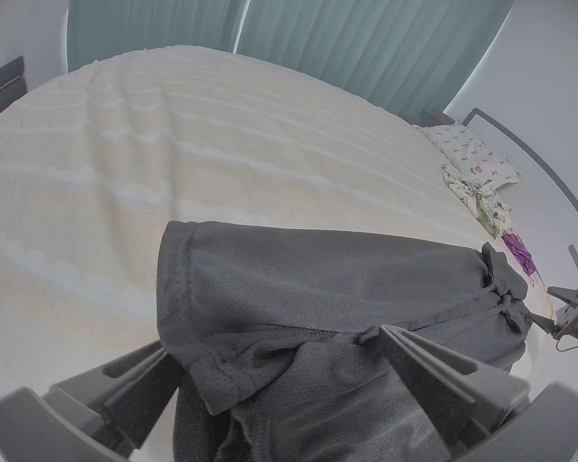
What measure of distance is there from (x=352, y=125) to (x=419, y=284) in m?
0.428

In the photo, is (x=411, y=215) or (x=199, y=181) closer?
(x=199, y=181)

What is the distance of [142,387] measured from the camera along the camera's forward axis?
0.042m

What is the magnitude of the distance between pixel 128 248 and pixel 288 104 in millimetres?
396

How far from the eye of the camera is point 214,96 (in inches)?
10.79

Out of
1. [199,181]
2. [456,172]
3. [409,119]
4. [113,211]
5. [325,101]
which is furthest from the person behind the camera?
[409,119]

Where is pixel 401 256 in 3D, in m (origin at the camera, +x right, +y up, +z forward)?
(0.101, -0.022, 0.157)

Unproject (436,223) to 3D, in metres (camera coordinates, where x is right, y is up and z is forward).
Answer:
(0.242, 0.014, 0.268)

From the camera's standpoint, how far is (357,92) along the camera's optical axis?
1.267m

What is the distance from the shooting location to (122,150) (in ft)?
0.449

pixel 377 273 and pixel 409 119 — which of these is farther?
pixel 409 119

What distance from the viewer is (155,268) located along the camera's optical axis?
9.5cm

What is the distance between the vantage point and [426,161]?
54.2cm

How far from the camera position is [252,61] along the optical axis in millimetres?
700

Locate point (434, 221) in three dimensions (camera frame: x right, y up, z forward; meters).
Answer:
(0.239, 0.017, 0.269)

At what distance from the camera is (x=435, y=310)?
0.129 meters

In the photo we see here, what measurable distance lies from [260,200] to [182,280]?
0.098 m

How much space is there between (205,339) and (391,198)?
274 mm

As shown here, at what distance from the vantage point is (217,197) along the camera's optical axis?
14.4 centimetres

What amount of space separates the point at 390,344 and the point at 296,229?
9.2 centimetres

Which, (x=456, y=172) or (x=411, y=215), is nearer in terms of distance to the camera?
(x=411, y=215)

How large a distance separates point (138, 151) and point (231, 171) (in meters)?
0.092

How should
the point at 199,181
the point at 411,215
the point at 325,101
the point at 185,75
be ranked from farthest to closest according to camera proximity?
the point at 325,101 → the point at 185,75 → the point at 411,215 → the point at 199,181
